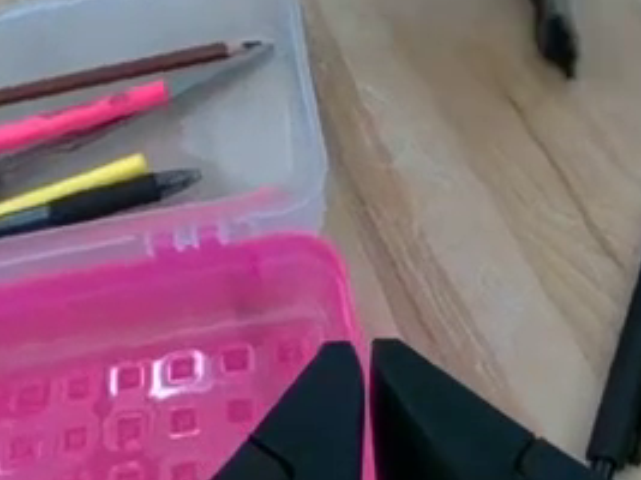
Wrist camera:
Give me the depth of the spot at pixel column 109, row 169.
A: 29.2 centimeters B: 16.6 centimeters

A

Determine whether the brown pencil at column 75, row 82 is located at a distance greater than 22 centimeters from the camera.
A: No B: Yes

B

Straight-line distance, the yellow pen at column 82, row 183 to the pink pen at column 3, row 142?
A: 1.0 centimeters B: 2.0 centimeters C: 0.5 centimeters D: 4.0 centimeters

D

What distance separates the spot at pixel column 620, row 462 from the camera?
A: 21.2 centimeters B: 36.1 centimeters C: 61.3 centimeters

A

